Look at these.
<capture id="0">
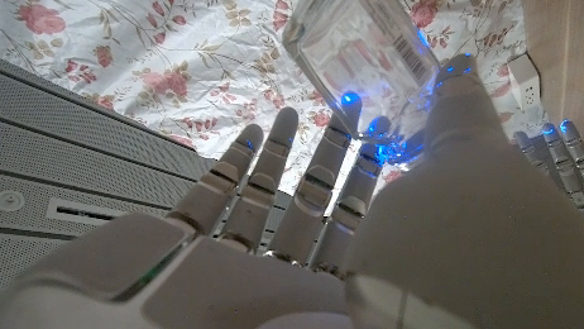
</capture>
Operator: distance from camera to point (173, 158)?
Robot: Around 167.9 cm.
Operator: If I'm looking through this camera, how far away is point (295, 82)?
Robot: Maybe 67.7 cm.
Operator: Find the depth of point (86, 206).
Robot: I'd estimate 126.7 cm.
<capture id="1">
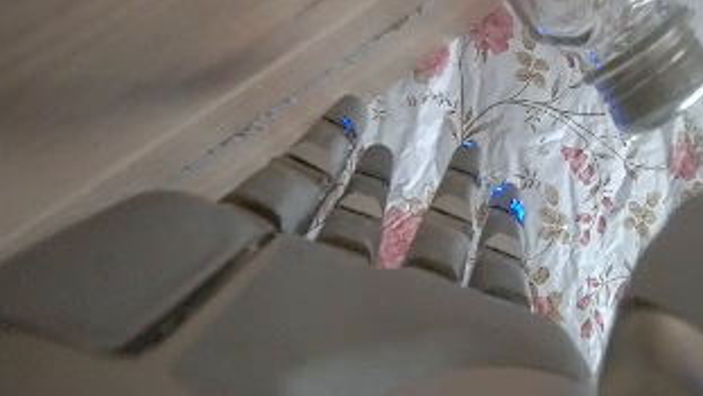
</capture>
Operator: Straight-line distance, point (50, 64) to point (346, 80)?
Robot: Roughly 26.5 cm.
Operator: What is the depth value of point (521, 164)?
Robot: It's about 58.7 cm away.
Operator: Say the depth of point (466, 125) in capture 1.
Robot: Approximately 59.8 cm.
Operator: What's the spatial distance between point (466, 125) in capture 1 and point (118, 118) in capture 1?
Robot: I'd say 46.4 cm.
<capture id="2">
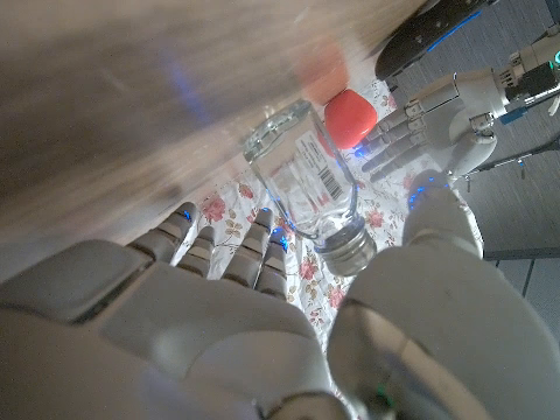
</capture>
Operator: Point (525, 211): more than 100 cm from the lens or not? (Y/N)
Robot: Y
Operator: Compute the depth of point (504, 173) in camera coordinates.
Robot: 177.2 cm, roughly.
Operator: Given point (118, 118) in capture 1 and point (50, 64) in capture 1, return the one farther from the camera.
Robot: Looks like point (118, 118) in capture 1.
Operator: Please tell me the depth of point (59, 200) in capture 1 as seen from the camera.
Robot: Roughly 23.1 cm from the viewpoint.
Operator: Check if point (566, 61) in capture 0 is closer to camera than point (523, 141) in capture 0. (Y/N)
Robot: N
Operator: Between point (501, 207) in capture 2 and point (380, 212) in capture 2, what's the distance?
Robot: I get 156.1 cm.
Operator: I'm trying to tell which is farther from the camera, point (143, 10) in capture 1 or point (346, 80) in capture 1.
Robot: Point (346, 80) in capture 1 lies farther out.
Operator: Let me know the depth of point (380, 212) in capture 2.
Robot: Approximately 89.8 cm.
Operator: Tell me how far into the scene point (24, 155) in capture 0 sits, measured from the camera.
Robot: I'd estimate 119.5 cm.
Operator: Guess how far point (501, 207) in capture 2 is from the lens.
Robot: Roughly 189.9 cm from the viewpoint.
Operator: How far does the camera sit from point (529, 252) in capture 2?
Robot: I'd say 191.8 cm.
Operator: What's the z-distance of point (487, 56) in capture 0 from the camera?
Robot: That's 70.7 cm.
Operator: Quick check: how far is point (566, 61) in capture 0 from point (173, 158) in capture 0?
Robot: 167.5 cm
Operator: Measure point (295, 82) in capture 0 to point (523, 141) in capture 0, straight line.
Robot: Roughly 45.5 cm.
